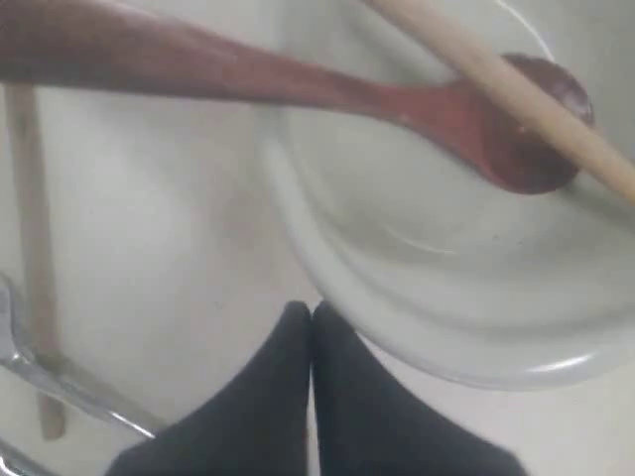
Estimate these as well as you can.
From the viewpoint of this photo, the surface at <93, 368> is 137mm away.
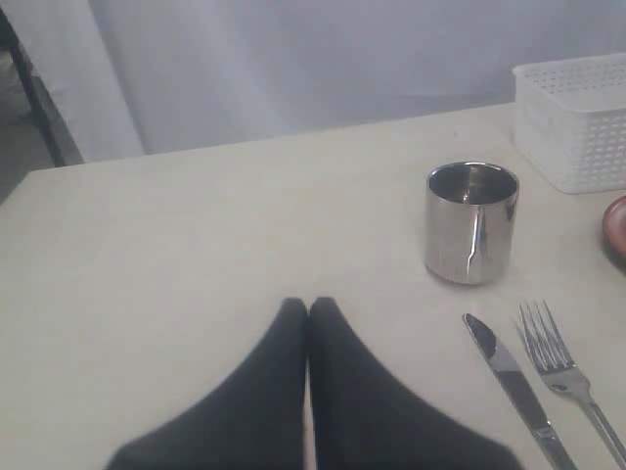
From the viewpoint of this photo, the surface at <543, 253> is 401mm away.
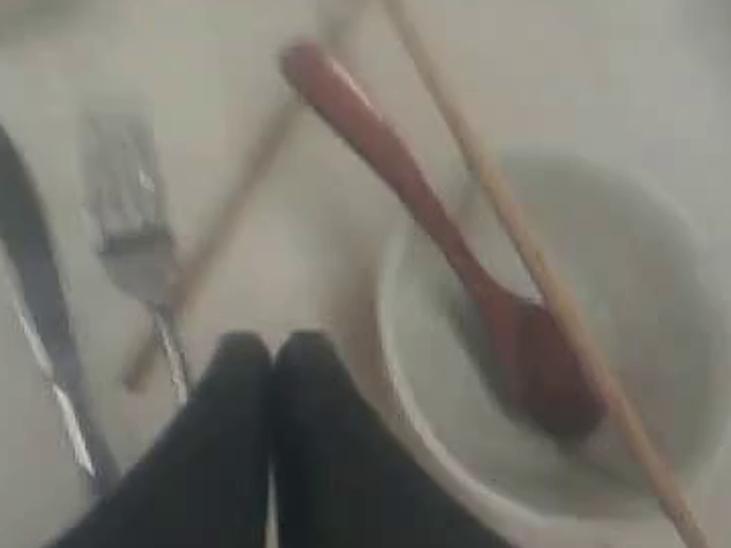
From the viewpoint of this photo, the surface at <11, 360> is 290mm away.
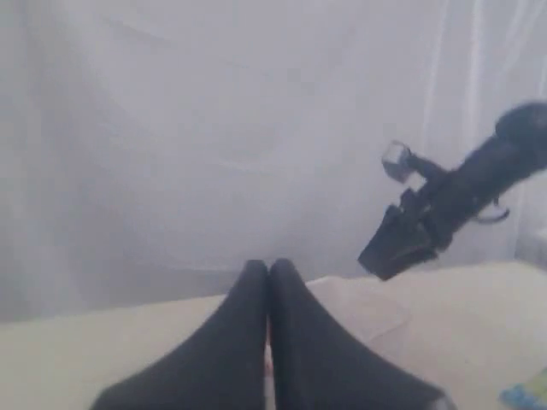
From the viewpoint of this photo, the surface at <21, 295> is 844mm away.
